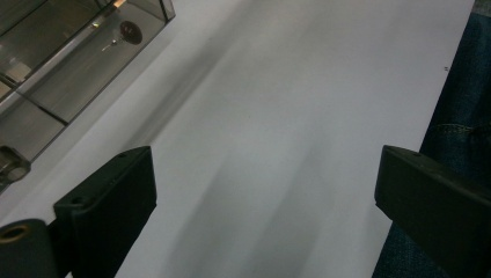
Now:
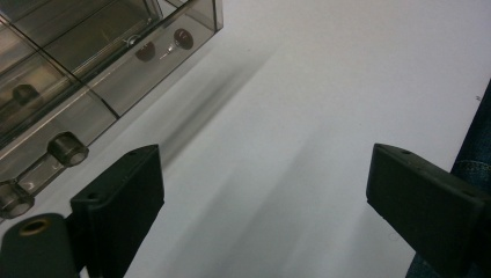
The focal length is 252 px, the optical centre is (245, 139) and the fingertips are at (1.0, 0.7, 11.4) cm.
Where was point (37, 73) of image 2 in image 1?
out of view
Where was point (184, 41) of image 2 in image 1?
[131, 34]
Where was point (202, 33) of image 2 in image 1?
[150, 23]
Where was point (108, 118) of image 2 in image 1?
[53, 126]
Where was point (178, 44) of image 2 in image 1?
[124, 39]
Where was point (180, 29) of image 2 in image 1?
[125, 22]
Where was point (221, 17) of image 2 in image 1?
[170, 5]
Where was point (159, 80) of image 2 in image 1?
[109, 78]
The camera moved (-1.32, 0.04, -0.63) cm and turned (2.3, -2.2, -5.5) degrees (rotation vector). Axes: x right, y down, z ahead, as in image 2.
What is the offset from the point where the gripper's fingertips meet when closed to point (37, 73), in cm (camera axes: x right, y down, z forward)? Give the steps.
Match in image 1: out of view, so can't triangulate
Estimated depth ≈ 14.5 cm
Right of the camera = (x − centre x) × depth ÷ focal length = (37 − 245) × 14.5 ÷ 252 = -12.0 cm
Down from the camera = (y − centre y) × depth ÷ focal length = (73 − 139) × 14.5 ÷ 252 = -3.8 cm
Offset = (right, down, depth) − fingertips = (-12.0, -3.8, 14.5) − (1.0, 0.7, 11.4) = (-13.0, -4.5, 3.1) cm
Between the fingers? no
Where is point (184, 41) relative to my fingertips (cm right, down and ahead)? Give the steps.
Match in image 1: (131, 34)
Lens distortion: small
Corrected for the turn = (131, 34) rotated by (-2.3, 2.2, 5.5) degrees = (154, 38)
Shift in x = 154 − 184 = -30 px
Pixels from centre = 154 − 245 = -91 px
Depth = (focal length × move right − pixels from centre × move ahead) ÷ shift = (252 × (-1.32) − (-91) × (-0.63)) ÷ (-30) = (-332.64 − 57.33) ÷ (-30) = -389.97 ÷ (-30) = 13.0 cm
Right of the camera = (x − centre x) × depth ÷ focal length = (184 − 245) × 13.0 ÷ 252 = -3.1 cm
Down from the camera = (y − centre y) × depth ÷ focal length = (41 − 139) × 13.0 ÷ 252 = -5.1 cm
Offset = (right, down, depth) − fingertips = (-3.1, -5.1, 13.0) − (1.0, 0.7, 11.4) = (-4.1, -5.8, 1.6) cm
Between the fingers? no
